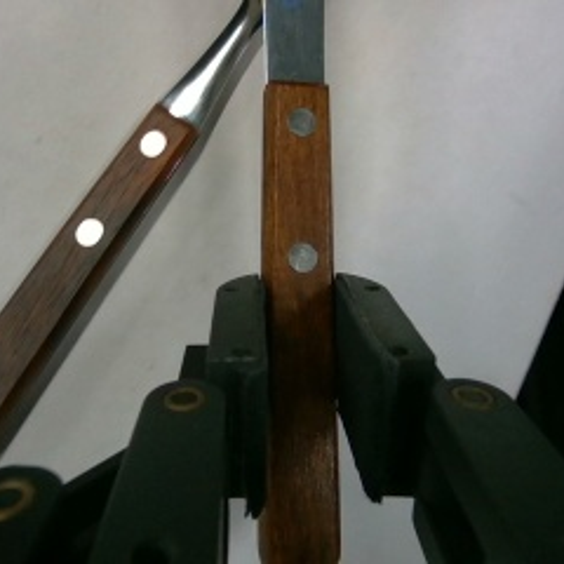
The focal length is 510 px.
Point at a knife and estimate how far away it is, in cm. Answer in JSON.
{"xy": [299, 236], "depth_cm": 8.8}
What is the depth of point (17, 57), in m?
0.135
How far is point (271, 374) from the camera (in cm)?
8.7
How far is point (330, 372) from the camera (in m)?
0.087
